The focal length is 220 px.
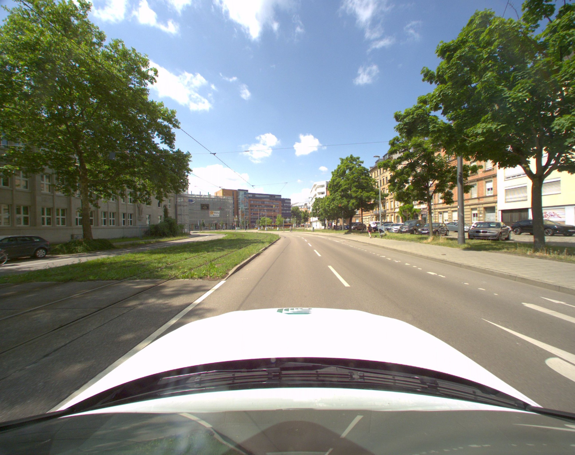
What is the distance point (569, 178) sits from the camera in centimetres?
2056

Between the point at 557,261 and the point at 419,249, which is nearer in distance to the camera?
the point at 557,261

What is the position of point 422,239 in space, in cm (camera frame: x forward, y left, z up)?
(1647, -1005, -97)

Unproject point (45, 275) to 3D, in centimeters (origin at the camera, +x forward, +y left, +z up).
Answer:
(697, 796, -157)

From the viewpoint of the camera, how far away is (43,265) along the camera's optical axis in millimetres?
9545

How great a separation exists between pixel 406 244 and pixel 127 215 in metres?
38.6

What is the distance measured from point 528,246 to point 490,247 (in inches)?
57.8

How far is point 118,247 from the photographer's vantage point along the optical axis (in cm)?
1873

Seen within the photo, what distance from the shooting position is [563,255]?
25.5 feet

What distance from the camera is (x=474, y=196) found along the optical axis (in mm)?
31010

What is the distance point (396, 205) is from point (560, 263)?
1992 inches

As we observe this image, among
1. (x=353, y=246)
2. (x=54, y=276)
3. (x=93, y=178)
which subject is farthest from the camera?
(x=93, y=178)

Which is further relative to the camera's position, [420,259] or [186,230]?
[186,230]

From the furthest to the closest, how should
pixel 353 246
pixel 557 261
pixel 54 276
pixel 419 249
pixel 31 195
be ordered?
pixel 31 195 → pixel 353 246 → pixel 419 249 → pixel 557 261 → pixel 54 276

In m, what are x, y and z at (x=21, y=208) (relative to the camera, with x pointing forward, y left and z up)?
(20.63, 25.91, 1.70)

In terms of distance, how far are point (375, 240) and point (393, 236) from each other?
3.36 meters

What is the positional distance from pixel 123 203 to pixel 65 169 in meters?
12.7

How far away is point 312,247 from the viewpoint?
15.8 meters

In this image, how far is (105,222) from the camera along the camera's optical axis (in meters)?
31.5

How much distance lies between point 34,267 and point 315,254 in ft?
40.2

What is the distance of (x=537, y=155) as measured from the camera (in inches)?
349

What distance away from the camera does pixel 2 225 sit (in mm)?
19317

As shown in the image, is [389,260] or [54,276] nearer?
[54,276]
